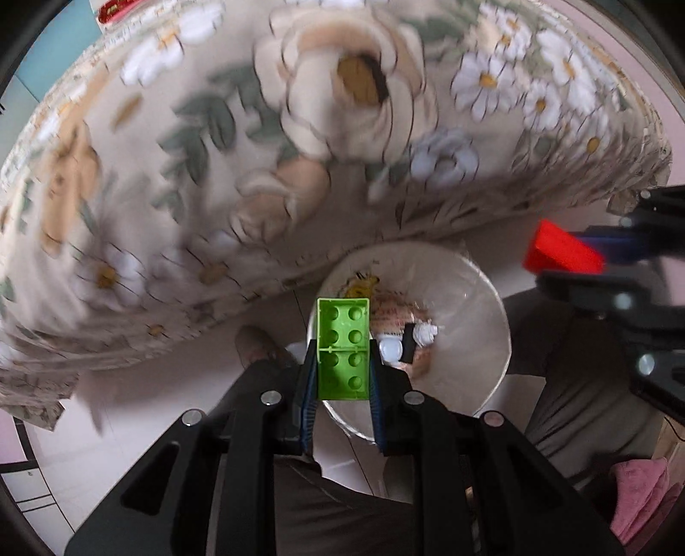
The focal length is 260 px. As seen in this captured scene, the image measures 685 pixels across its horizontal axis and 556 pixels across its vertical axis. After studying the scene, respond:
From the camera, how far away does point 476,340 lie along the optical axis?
0.351 m

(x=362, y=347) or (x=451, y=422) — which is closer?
(x=451, y=422)

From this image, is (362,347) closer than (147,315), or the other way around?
(362,347)

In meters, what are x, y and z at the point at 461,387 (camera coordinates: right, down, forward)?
(0.167, 0.149, 0.333)

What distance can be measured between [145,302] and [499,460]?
7.22 inches

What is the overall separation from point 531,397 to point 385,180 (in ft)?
2.265

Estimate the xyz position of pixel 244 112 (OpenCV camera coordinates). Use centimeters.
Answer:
(-4.1, -7.1, 8.5)

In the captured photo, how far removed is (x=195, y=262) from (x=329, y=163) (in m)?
0.084

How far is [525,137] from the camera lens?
0.396ft

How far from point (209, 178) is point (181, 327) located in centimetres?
20.2

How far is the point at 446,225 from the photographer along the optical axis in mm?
242

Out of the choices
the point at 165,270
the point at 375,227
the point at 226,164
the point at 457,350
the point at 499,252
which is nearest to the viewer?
the point at 226,164

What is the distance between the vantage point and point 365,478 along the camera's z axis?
1.632 ft

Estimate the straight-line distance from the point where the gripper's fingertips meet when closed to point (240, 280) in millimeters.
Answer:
90

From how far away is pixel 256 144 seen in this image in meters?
0.094

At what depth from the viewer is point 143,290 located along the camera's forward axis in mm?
116

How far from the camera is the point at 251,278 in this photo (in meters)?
0.176

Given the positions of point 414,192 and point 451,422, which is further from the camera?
point 414,192

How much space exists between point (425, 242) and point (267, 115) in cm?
25.0

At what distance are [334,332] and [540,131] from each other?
0.600 feet

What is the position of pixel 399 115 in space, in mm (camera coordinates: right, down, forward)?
(26, -80, 104)

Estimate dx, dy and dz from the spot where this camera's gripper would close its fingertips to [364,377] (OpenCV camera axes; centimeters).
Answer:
(0.8, 0.4, -2.7)

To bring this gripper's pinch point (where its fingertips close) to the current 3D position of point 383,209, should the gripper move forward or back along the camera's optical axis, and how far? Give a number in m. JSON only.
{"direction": "forward", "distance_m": 0.028}

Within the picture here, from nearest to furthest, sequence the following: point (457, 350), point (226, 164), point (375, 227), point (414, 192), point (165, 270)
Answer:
1. point (226, 164)
2. point (165, 270)
3. point (414, 192)
4. point (375, 227)
5. point (457, 350)

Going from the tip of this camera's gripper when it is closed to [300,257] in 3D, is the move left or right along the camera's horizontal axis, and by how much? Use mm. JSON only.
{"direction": "left", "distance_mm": 32}

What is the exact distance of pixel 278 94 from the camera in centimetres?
8.5

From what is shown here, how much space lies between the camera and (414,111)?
0.341ft
